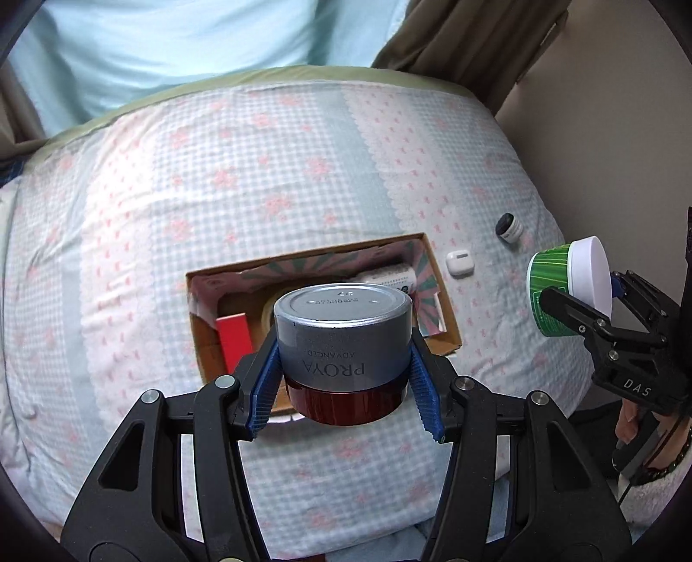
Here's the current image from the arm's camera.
If I drew a straight line from the spot at x=119, y=313 to the spot at x=291, y=107, how long would it be (inches)? No need to be exact. Answer in JSON.
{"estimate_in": 21}
distance from camera to the spot at x=388, y=108 (inches)? No need to be exact. Answer in JSON.
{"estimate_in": 22}
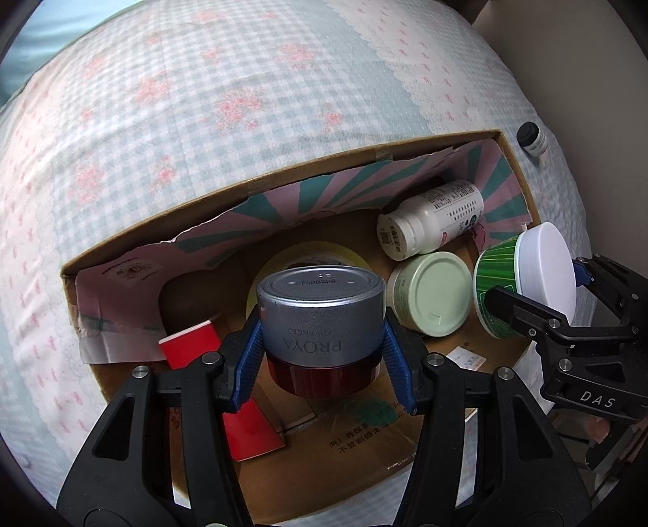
If I drew a straight line from the spot at x=159, y=69 to the spot at x=443, y=357, how long would it be (inches)? No need to be exact. Answer in JSON.
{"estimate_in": 14}
distance from camera to the spot at x=159, y=69 (inches)? No need to be exact. Answer in JSON.
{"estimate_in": 7}
